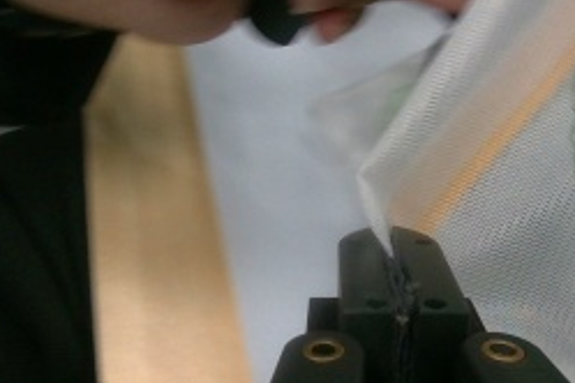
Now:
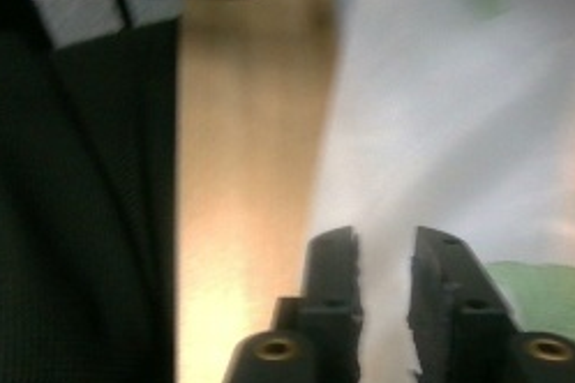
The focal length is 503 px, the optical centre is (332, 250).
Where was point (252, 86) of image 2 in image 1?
[141, 169]
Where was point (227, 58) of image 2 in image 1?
[122, 150]
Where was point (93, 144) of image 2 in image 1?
[24, 215]
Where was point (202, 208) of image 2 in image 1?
[110, 260]
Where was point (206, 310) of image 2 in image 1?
[117, 328]
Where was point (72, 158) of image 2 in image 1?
[9, 227]
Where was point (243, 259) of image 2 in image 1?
[140, 292]
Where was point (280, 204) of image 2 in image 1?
[164, 252]
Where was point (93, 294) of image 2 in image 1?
[34, 328]
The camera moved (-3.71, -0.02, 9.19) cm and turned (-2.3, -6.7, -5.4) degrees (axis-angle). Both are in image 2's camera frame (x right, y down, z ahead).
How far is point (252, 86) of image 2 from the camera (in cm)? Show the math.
In image 1: (141, 169)
Lens distortion: small
Without the rotation = (141, 169) rotated by (2.3, 6.7, 5.4) degrees = (213, 137)
Disparity in y = 137 − 86 = 51 px
Pixels from centre = 137 − 250 = -113 px
Depth = (focal length × move down − pixels from centre × move ahead) ÷ disparity = (503 × (-0.02) − (-113) × 9.19) ÷ 51 = (-10.06 − (-1038.47)) ÷ 51 = 1028.41 ÷ 51 = 20.2 cm
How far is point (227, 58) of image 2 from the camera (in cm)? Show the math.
In image 1: (122, 150)
Lens distortion: small
Without the rotation = (122, 150) rotated by (2.3, 6.7, 5.4) degrees = (197, 117)
Disparity in y = 117 − 58 = 59 px
Pixels from centre = 117 − 250 = -133 px
Depth = (focal length × move down − pixels from centre × move ahead) ÷ disparity = (503 × (-0.02) − (-133) × 9.19) ÷ 59 = (-10.06 − (-1222.27)) ÷ 59 = 1212.21 ÷ 59 = 20.5 cm
